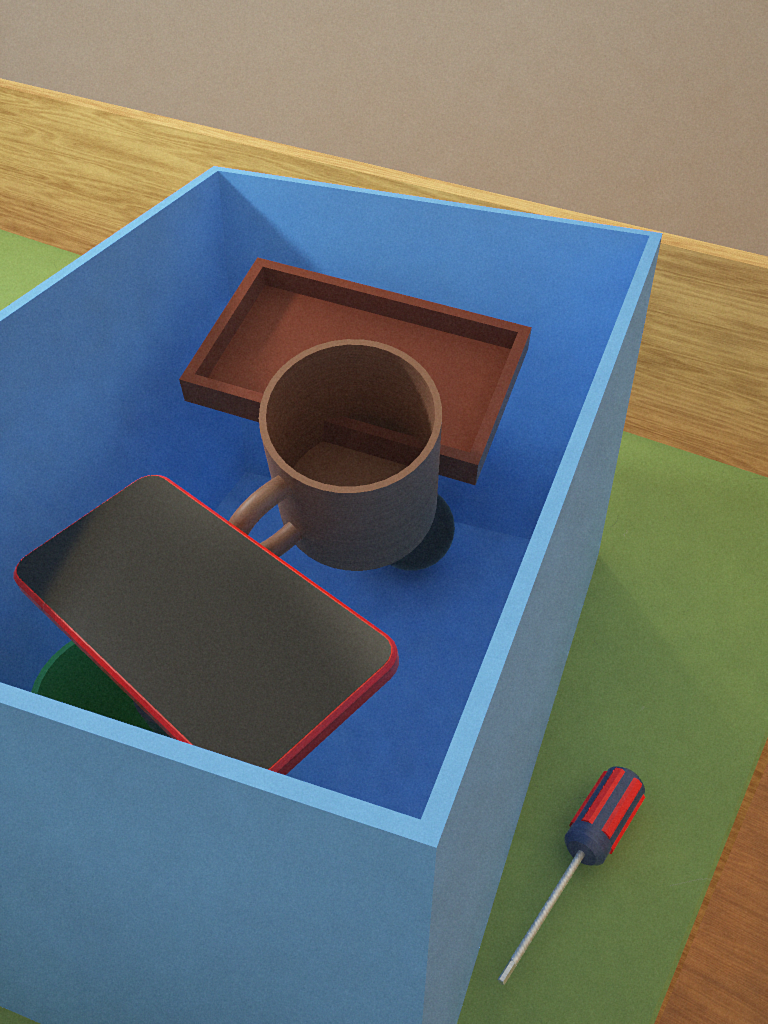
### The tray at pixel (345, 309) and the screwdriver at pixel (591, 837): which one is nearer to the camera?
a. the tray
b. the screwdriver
b. the screwdriver

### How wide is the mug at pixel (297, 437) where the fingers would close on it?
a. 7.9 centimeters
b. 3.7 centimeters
a. 7.9 centimeters

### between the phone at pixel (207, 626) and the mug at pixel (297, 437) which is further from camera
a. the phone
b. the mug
b. the mug

